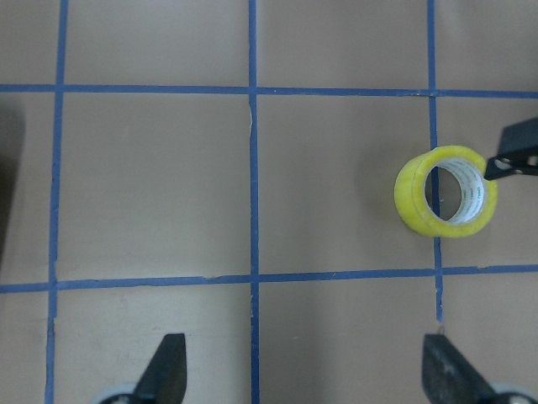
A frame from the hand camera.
Across and up/down, how far is the tape at 462,162 from where the TCP is pointing, in centimetres? A rough figure will do.
right by 22; up by 7

Robot self-check: advance 20 centimeters in gripper direction; still short of the tape at 462,162?
Yes

